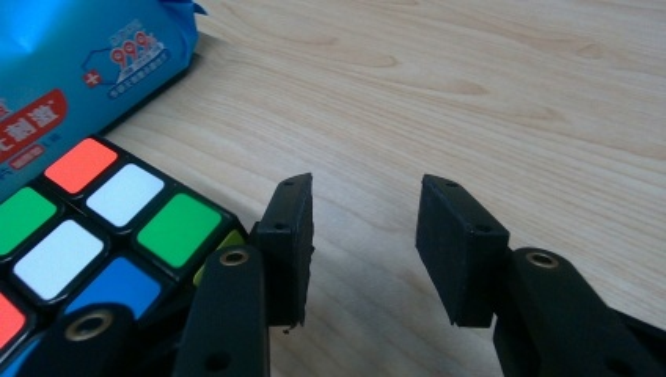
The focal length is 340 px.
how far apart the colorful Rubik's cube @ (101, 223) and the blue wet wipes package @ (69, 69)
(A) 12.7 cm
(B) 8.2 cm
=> B
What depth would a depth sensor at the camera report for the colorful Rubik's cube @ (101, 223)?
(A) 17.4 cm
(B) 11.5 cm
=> B
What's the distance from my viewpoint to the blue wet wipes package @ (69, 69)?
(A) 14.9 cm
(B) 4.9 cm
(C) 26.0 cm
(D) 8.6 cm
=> A
